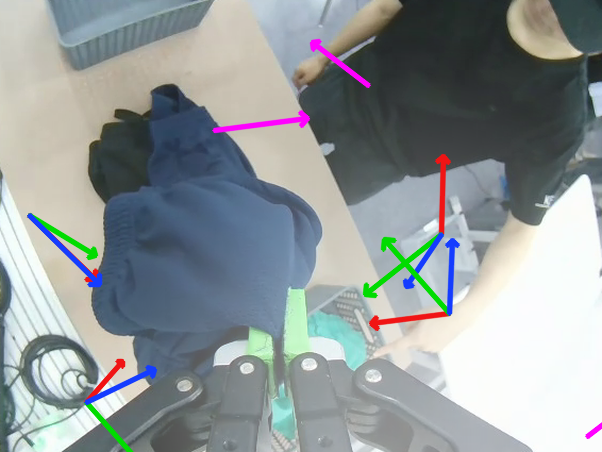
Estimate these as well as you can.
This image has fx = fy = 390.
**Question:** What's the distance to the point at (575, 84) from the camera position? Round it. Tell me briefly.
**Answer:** 45 centimeters, roughly.

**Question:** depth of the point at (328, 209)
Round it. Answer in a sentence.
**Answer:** It's about 81 centimeters away.

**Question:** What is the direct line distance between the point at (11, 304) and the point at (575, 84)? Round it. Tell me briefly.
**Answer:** Roughly 112 centimeters.

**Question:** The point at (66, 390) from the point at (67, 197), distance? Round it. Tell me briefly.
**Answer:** 43 centimeters

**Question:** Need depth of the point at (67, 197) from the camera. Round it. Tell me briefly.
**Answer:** 60 centimeters.

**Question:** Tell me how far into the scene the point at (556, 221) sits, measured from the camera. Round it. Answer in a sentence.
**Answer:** The camera is 123 centimeters from the point at (556, 221).

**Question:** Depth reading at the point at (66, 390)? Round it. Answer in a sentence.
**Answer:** It's roughly 69 centimeters from the lens.

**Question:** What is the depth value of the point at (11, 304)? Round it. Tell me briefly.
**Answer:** Depth: 65 centimeters.

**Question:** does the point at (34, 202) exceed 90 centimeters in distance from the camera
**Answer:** no

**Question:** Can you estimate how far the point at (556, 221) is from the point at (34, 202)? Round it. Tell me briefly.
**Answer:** ~157 centimeters

